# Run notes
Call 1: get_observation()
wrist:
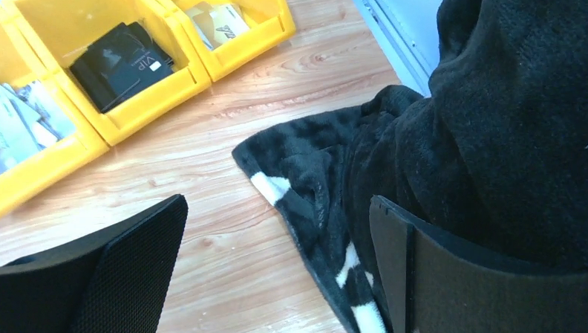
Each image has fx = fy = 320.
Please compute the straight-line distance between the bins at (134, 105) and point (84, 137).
Around 52 millimeters.
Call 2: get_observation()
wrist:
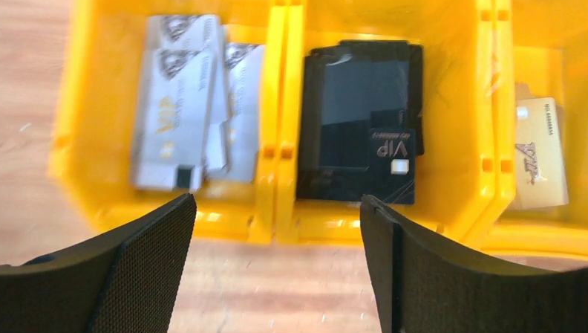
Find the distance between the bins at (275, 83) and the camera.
Around 175 millimeters.
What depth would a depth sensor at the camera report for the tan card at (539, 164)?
Around 251 millimeters.
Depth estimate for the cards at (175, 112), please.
Around 232 millimeters.
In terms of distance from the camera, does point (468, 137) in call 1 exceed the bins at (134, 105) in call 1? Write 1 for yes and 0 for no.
0
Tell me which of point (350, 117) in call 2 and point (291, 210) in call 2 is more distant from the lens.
Point (350, 117) in call 2.
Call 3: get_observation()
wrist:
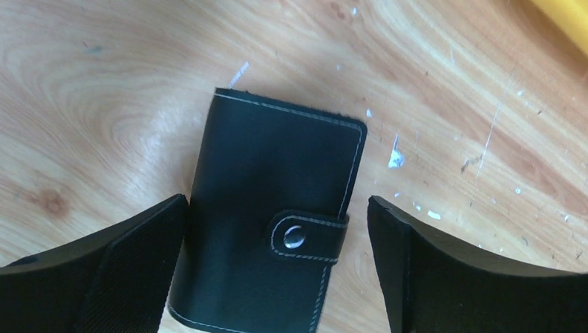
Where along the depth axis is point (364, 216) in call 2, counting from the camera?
Around 146 millimeters.
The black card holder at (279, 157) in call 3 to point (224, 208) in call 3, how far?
Around 31 millimeters.
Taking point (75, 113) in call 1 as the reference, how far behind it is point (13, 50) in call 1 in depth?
Around 58 millimeters.
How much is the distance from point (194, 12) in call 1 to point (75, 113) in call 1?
Around 217 millimeters.
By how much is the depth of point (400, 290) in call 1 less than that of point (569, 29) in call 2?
127 millimeters.
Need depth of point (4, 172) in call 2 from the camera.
Around 240 millimeters.
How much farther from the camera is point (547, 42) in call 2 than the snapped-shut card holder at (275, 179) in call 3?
119 millimeters.
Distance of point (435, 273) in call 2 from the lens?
Around 75 millimeters.
